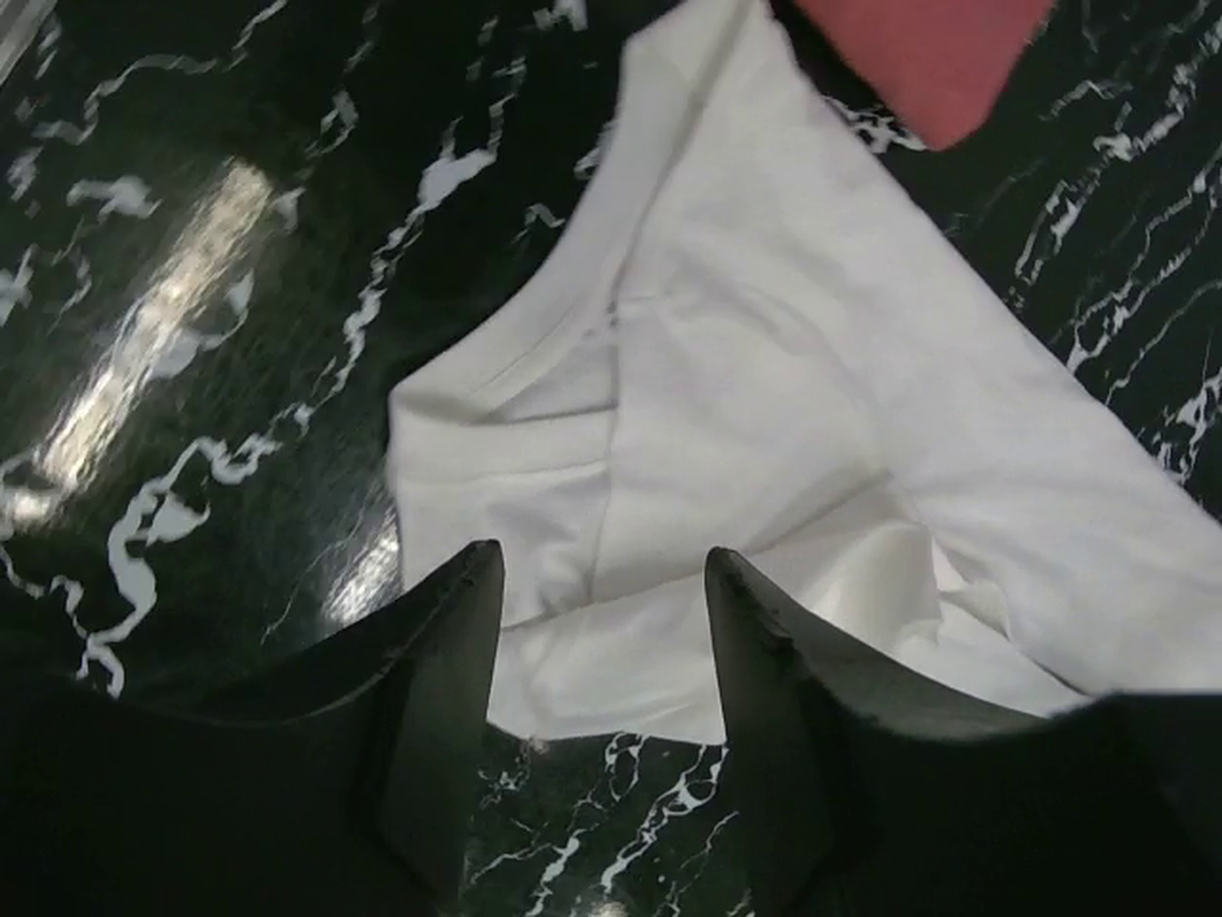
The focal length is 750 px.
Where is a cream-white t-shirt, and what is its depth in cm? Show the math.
Location: (753, 358)
Opposite edges: (508, 729), (997, 302)
Size in the image = sqrt((997 - 508)^2 + (729 - 302)^2) = 649 px
Real size: about 28.4 cm
Depth = focal length * real size / size in the image = 750 * 28.4 / 649 = 32.8 cm
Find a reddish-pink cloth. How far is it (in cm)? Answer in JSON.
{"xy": [940, 58], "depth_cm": 26.0}
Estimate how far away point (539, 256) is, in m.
0.272
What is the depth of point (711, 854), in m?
0.407
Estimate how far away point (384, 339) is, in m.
0.265
